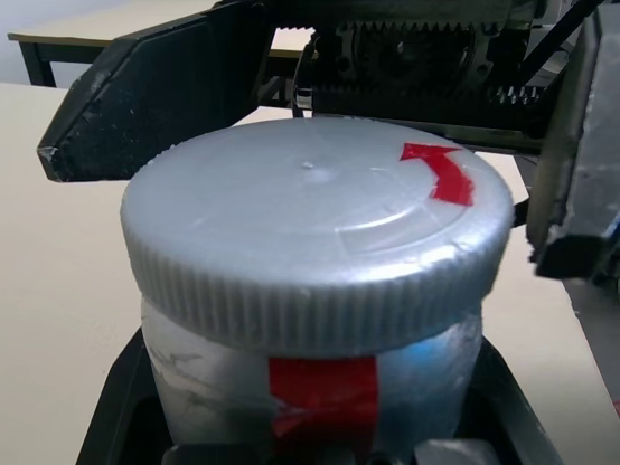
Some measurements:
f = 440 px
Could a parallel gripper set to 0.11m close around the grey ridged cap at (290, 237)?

Yes

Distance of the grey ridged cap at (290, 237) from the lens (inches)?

Somewhere near 2.3in.

